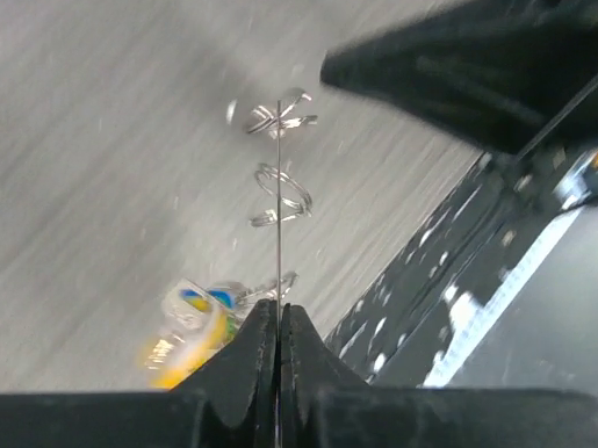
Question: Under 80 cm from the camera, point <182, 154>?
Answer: Yes

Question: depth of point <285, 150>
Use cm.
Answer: Approximately 41.3 cm

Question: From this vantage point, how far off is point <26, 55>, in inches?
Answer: Approximately 13.5 in

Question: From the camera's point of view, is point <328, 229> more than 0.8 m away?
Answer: No

